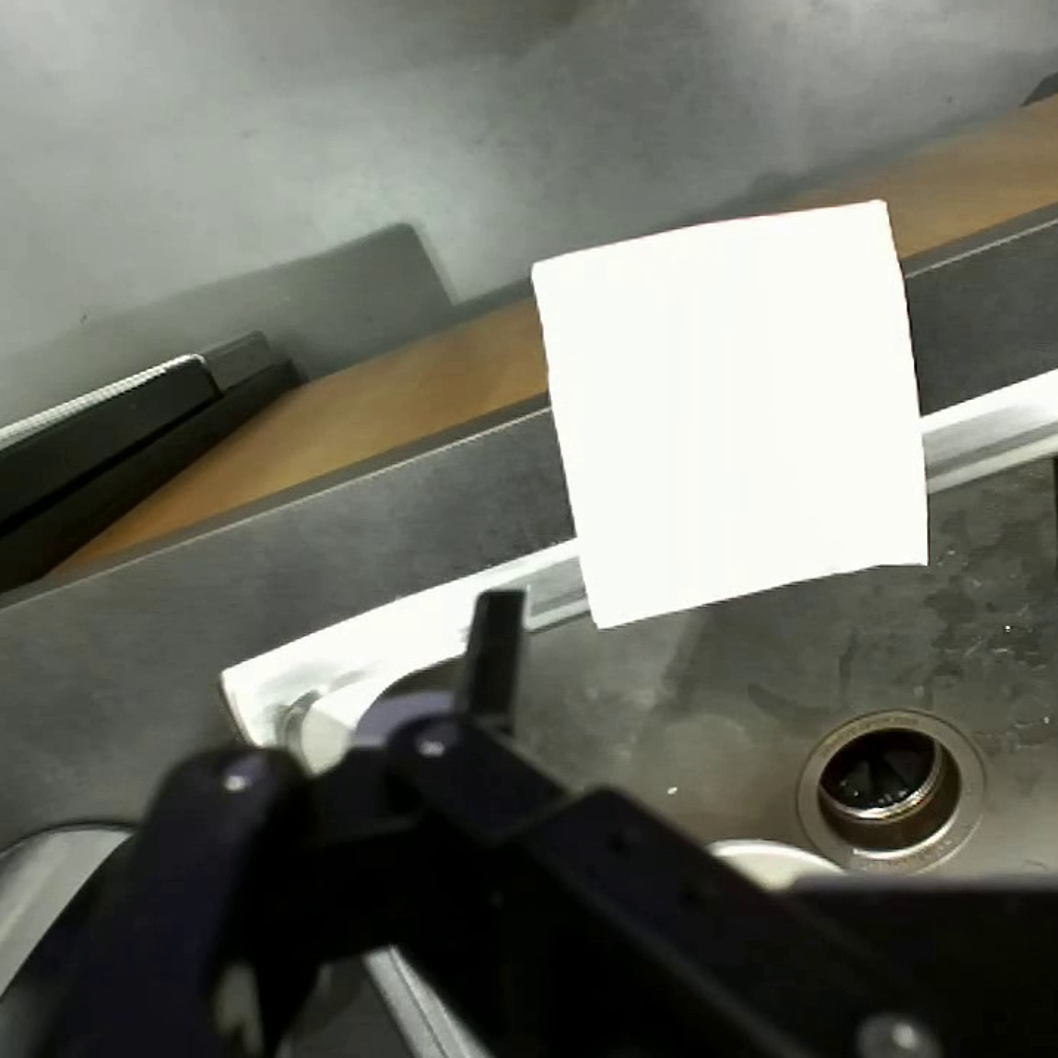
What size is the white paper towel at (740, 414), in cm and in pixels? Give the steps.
Physical size ~ 15.0 cm
Edge pixels: (706, 225), (771, 586)
Size in the image = sqrt((771 - 706)**2 + (586 - 225)**2) = 367 px
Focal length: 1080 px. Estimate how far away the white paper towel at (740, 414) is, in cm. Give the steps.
Depth = focal length * physical size / size in the image = 1080 * 15.0 / 367 = 44.1 cm
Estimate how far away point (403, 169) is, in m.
1.182
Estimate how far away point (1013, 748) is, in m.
0.642
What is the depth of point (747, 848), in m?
0.610
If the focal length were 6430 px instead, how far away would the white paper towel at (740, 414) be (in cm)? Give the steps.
Depth = focal length * physical size / size in the image = 6430 * 15.0 / 367 = 262.8 cm
